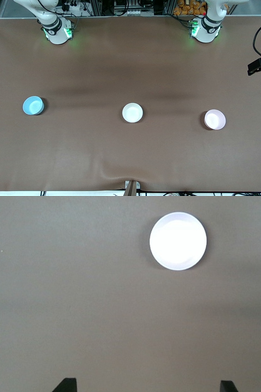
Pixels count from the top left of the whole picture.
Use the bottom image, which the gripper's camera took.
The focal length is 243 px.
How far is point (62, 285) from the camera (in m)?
0.594
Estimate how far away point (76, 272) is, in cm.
58.4
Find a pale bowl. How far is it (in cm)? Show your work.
Pixel: (178, 241)
Opposite edges: (178, 212), (178, 270)
Size in pixels = 270 - 212 = 58 px
Actual size ≈ 12.3 cm
Depth = focal length * actual size / size in pixels = 243 * 12.3 / 58 = 51.5 cm
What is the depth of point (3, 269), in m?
0.592
